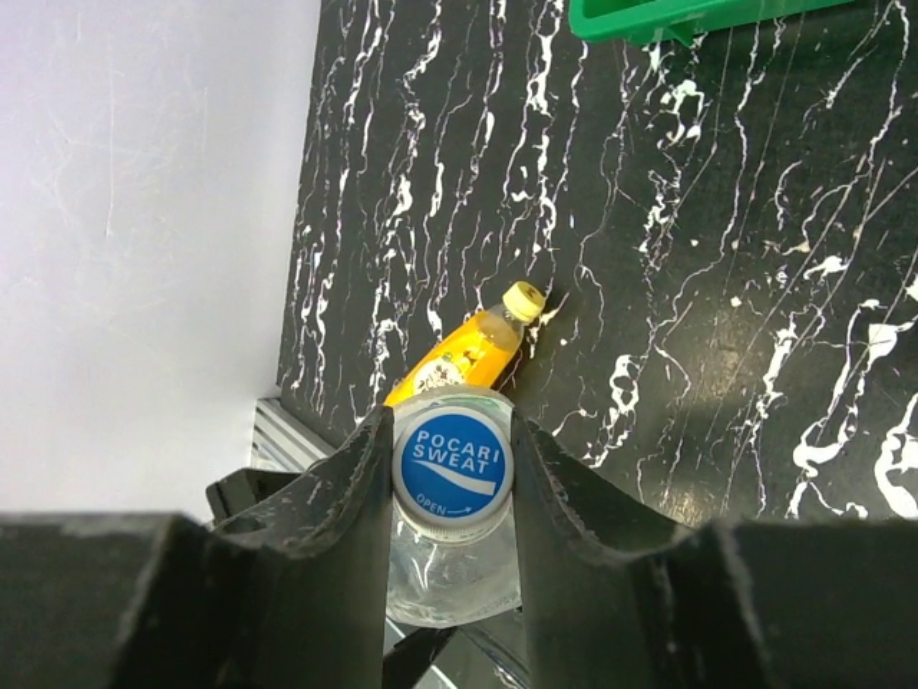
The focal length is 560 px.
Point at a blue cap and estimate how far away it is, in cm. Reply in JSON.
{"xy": [453, 458], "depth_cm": 12.9}
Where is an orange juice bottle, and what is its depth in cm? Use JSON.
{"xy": [474, 355], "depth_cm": 45.7}
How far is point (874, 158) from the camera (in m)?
0.302
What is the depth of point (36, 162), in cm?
60.5
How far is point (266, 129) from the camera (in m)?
0.747
